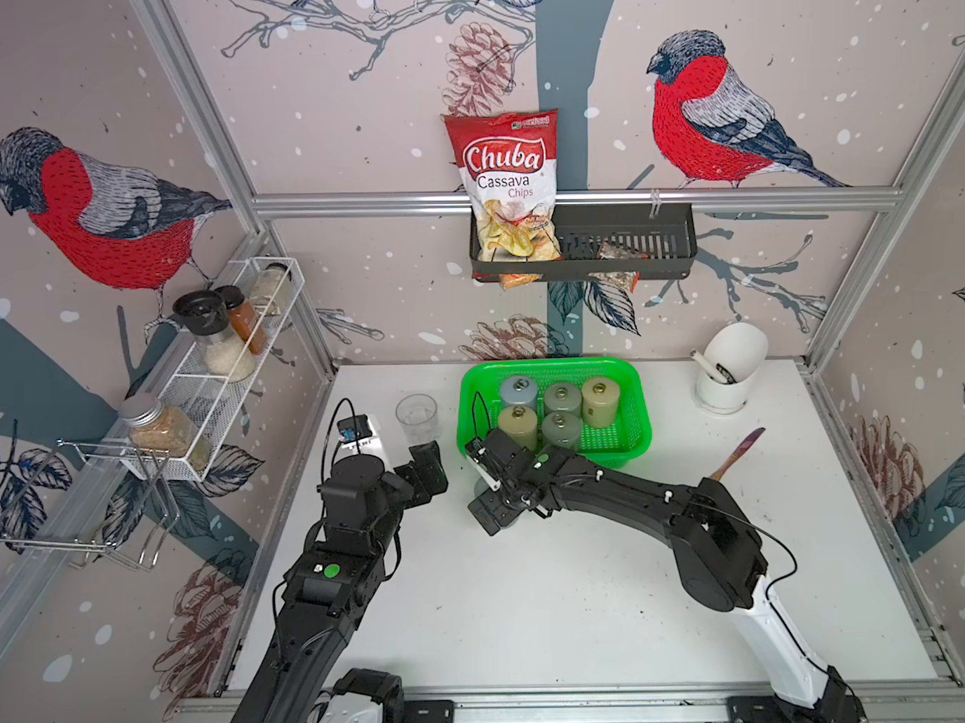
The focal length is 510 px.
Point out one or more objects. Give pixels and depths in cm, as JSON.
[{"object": "wire hanging rack", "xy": [148, 451], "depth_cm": 60.8}, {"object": "black lid spice jar", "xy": [205, 314], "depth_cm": 68.9}, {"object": "white wire spice rack", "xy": [177, 431], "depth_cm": 62.3}, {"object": "pale spice jar", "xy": [267, 283], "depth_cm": 87.5}, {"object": "silver lid grain jar", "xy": [166, 431], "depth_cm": 61.1}, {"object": "orange spice bottle", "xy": [242, 317], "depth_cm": 76.3}]
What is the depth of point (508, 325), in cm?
120.9
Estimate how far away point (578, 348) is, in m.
1.258
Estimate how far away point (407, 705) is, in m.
0.760
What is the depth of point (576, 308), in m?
1.180
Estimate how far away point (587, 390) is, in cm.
105.2
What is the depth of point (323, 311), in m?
1.163
